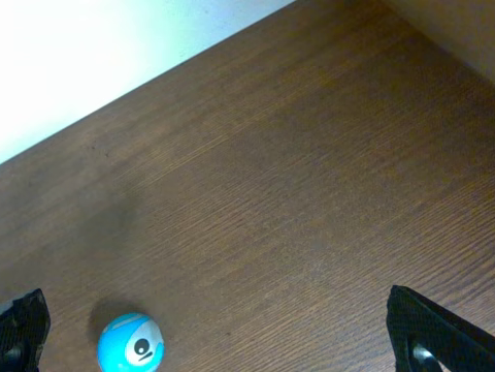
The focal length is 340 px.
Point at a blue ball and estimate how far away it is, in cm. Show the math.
Pixel: (132, 347)
Edge pixels: (99, 342), (163, 342)
Apparent span = 163 - 99 = 64 px
Physical span ≈ 5.6 cm
Depth = focal length × physical span / apparent span = 340 × 5.6 / 64 = 29.7 cm
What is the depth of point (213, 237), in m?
0.37
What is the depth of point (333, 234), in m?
0.34
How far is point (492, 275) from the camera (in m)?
0.30
